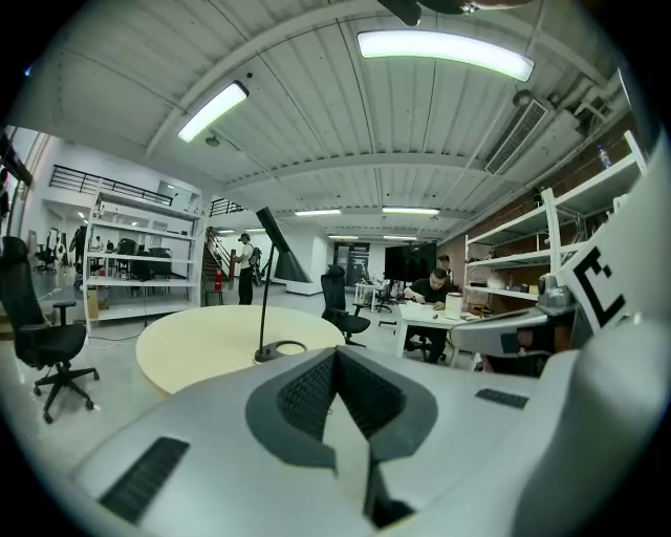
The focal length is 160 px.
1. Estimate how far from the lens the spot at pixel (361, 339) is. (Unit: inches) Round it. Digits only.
100
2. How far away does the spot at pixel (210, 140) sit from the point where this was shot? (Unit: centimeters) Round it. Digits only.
133
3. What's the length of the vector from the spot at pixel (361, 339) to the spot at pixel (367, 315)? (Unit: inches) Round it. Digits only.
60
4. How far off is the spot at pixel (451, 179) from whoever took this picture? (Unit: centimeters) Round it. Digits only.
238
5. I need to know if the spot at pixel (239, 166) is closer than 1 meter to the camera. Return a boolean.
false
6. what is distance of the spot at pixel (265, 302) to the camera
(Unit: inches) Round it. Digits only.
20
